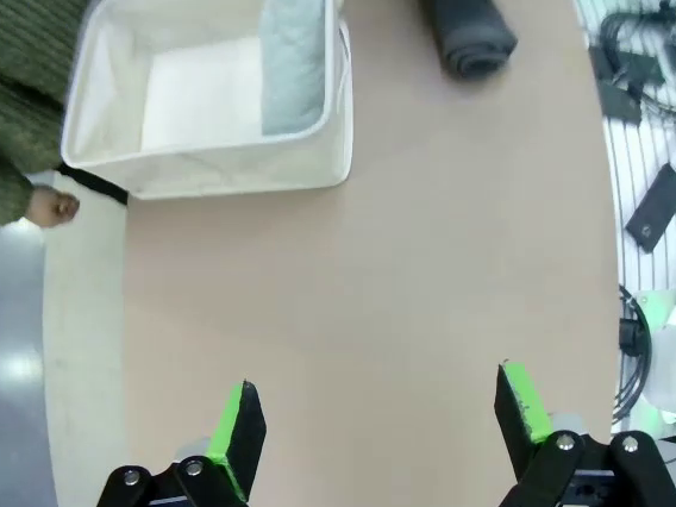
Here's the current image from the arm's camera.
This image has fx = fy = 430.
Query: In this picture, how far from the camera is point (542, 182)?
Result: Around 447 millimetres.
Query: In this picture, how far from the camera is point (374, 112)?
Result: Around 478 millimetres.
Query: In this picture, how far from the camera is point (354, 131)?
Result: Around 479 millimetres.
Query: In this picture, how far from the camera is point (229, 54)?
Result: Around 505 millimetres.
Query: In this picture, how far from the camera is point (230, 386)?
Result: Around 467 millimetres.
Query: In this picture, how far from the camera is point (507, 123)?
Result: Around 458 millimetres.
